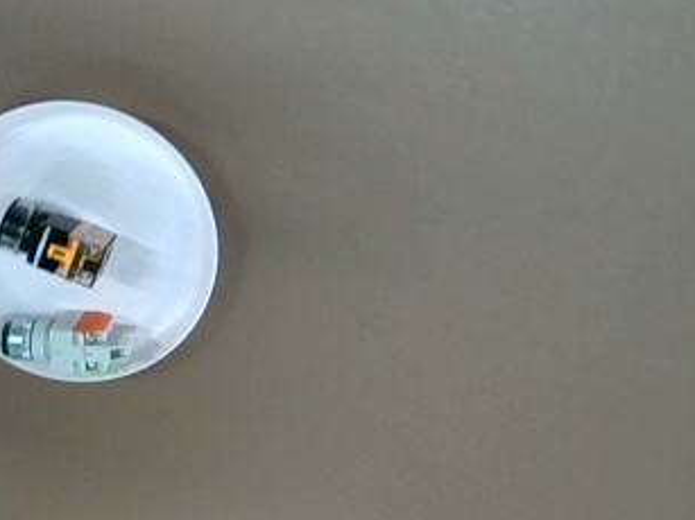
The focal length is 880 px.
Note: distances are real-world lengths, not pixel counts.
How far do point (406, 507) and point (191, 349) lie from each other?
0.618 ft

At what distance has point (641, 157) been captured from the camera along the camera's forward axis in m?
0.556

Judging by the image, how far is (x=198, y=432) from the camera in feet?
1.971

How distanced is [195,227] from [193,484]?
18.9 centimetres

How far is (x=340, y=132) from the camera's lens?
54.5cm

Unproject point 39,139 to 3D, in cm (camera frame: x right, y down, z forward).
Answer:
(-19.2, -7.6, 53.2)

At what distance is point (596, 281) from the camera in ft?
1.899

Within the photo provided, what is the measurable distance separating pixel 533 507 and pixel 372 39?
0.340 m

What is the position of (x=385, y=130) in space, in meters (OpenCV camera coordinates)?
(0.023, -0.081, 0.546)

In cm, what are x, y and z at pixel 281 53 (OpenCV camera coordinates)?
(-4.1, -12.7, 53.0)

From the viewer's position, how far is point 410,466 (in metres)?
0.613

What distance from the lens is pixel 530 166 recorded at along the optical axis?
555 mm

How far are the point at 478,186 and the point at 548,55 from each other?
90 millimetres

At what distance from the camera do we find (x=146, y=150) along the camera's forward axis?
1.759 ft

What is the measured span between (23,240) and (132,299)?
8.0 cm

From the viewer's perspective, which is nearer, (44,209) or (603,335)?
(44,209)

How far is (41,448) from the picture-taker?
1.971 ft

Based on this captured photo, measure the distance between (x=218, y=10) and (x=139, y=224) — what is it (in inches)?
5.65

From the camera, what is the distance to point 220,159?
21.56 inches

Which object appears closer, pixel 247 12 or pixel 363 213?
pixel 247 12

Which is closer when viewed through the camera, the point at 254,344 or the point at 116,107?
the point at 116,107
